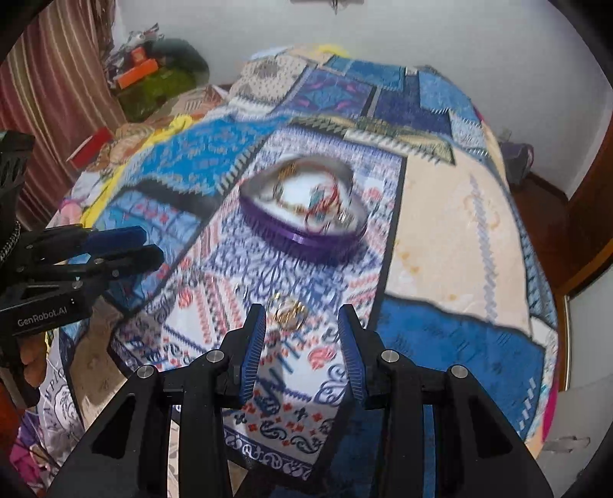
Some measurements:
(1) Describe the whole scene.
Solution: A patchwork cloth with blue, white and cream patterns covers a wide surface, and a purple container holding jewelry sits on it. A small piece of gold-coloured jewelry lies on the cloth between two black gripper fingers. Another black gripper reaches in from the left, and there is a striped curtain and a pale wall in the background.
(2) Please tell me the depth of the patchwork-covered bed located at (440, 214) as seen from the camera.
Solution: 20.9 cm
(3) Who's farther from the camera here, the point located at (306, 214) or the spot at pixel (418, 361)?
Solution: the point located at (306, 214)
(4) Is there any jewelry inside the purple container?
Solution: Yes, there is.
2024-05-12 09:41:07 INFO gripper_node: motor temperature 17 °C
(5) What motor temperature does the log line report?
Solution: 17 °C
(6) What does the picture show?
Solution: Black grippers are over a patchwork-covered surface with a small piece of jewelry and a purple container on it.
